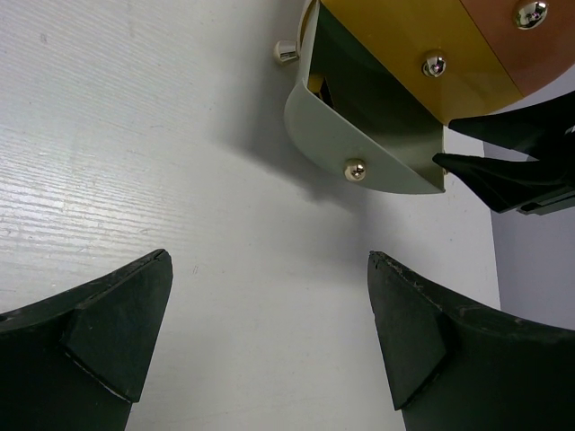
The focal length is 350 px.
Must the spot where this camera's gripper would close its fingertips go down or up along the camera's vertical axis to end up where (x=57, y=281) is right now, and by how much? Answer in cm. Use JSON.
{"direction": "down", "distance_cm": 2.2}

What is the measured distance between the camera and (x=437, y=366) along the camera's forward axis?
82 millimetres

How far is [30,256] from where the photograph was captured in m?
0.21

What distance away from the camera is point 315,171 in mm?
389

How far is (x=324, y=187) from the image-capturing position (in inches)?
15.58

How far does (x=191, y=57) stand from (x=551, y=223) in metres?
0.74

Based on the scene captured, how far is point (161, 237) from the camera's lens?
0.27m

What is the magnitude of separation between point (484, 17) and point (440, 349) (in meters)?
0.29

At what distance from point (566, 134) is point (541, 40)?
7.9 cm

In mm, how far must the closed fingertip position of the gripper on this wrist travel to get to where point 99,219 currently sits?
149

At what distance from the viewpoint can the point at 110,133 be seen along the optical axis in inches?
9.94

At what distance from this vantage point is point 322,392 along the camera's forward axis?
345 millimetres

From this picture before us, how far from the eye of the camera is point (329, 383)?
35.2cm

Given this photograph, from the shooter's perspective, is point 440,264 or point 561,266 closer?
point 440,264

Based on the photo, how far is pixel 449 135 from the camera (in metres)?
0.65

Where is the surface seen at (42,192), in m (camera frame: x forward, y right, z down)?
(0.220, -0.150, -0.017)

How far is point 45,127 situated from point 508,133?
14.28 inches

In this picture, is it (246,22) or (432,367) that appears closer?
(432,367)

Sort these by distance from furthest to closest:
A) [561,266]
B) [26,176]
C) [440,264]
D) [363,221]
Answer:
[561,266], [440,264], [363,221], [26,176]

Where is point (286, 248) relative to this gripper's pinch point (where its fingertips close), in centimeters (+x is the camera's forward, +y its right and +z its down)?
(19.5, 1.1, 1.2)

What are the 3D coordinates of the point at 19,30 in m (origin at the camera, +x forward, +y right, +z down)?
(0.225, -0.168, -0.122)

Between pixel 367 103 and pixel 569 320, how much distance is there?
0.58 metres

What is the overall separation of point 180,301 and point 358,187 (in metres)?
0.26

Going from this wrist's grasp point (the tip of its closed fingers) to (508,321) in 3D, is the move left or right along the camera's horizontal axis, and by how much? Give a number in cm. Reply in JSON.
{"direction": "right", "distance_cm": 5.3}

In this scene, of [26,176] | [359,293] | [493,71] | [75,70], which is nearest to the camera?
[26,176]

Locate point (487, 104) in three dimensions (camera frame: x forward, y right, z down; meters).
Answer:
(0.360, 0.213, -0.118)

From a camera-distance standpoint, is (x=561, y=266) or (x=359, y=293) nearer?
(x=359, y=293)
